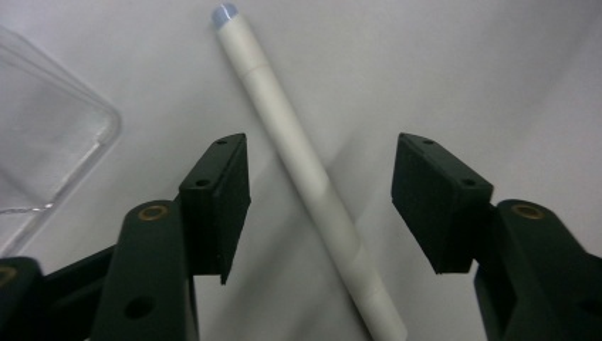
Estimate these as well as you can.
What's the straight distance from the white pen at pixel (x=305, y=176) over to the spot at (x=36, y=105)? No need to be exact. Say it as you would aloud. eleven centimetres
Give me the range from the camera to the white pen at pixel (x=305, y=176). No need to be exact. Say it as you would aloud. twelve centimetres
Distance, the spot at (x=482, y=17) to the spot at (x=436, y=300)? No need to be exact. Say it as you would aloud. twelve centimetres
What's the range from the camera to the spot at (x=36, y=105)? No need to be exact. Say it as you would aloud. twelve centimetres
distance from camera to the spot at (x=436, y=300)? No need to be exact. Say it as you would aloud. twelve centimetres
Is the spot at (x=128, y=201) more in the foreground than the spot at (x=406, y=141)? no
